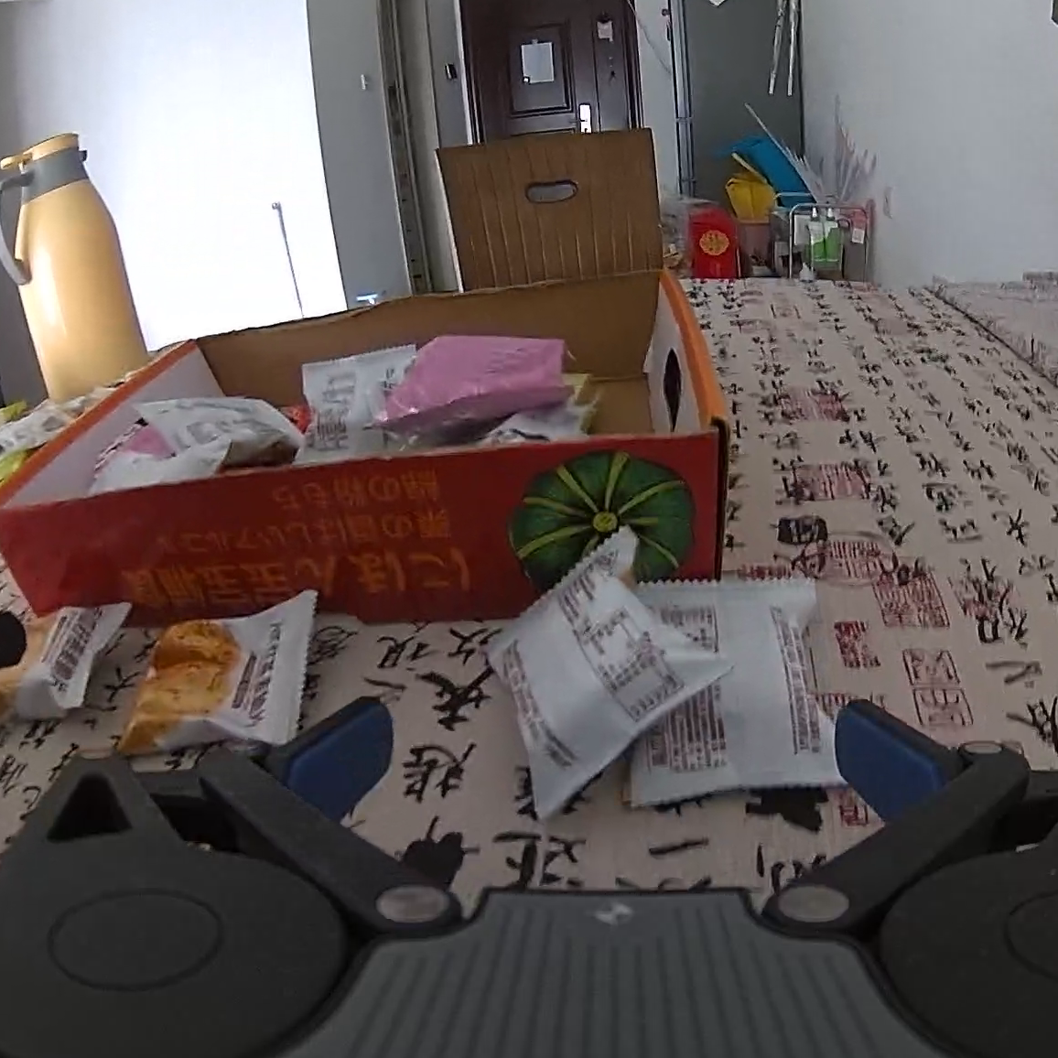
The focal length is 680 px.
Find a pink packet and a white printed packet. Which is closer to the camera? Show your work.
Pink packet: at (458, 380), depth ≈ 23.6 cm
White printed packet: at (591, 669), depth ≈ 17.0 cm
Depths: 17.0 < 23.6
Answer: white printed packet
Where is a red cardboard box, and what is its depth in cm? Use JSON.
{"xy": [448, 533], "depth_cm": 21.0}
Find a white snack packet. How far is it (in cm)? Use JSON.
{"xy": [220, 677], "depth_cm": 20.1}
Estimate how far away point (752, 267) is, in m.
1.896
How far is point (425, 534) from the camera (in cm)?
21.0
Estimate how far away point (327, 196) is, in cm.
230.8
